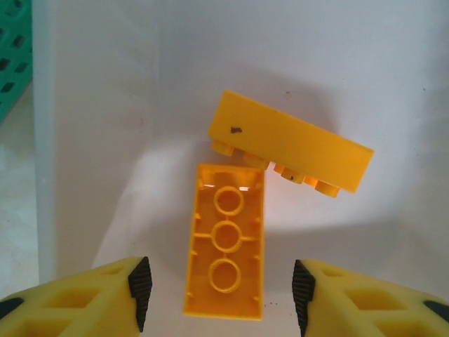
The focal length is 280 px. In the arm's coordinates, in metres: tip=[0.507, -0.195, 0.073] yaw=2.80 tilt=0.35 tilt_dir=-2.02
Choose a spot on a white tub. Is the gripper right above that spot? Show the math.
White tub: at (106, 105)
Spot straight below the gripper: (219, 245)
Error right in the picture: about -0.043 m
Error up in the picture: about 0.057 m
Picture right, in the arm's axes = (cos(yaw), sin(yaw)) = (cos(2.80), sin(2.80)) = (-0.942, 0.335)
Picture up, in the arm's axes = (-sin(yaw), cos(yaw)) = (-0.335, -0.942)
Move = error right * picture right + error up * picture up = -0.043 * (-0.942, 0.335) + 0.057 * (-0.335, -0.942) = (0.021, -0.068) m
New position = tip + move = (0.507, -0.195) + (0.021, -0.068) = (0.528, -0.263) m
Distance to move = sqrt(0.021^2 + (-0.068)^2) = 0.071 m
Lined up (within 0.02 m)? 0.071 >= 0.02, so no
